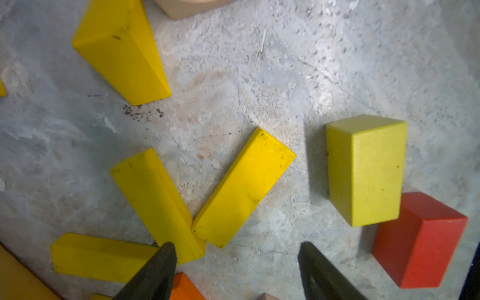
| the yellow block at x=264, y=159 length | 9 cm |
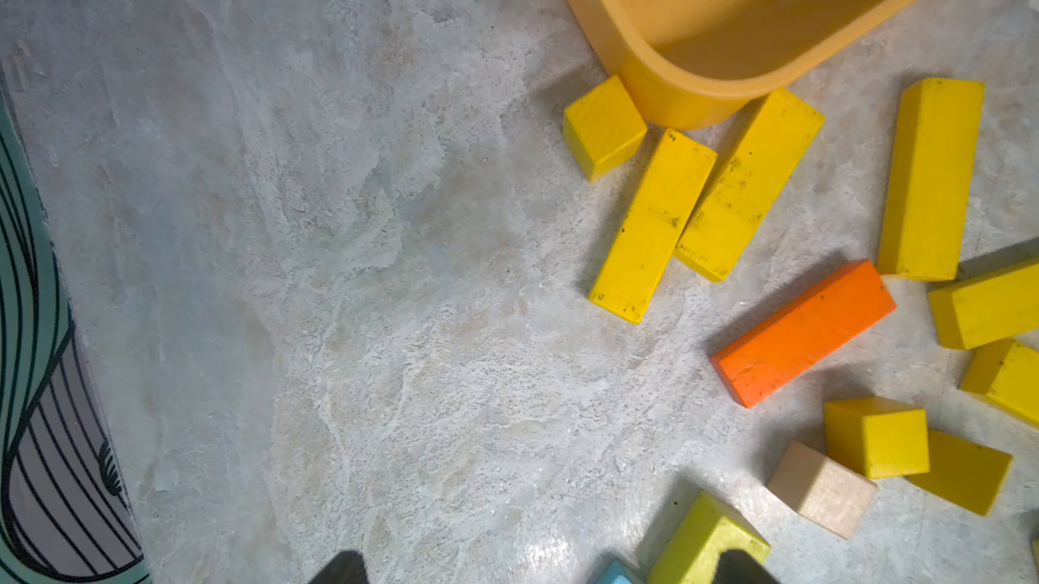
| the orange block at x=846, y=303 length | 9 cm |
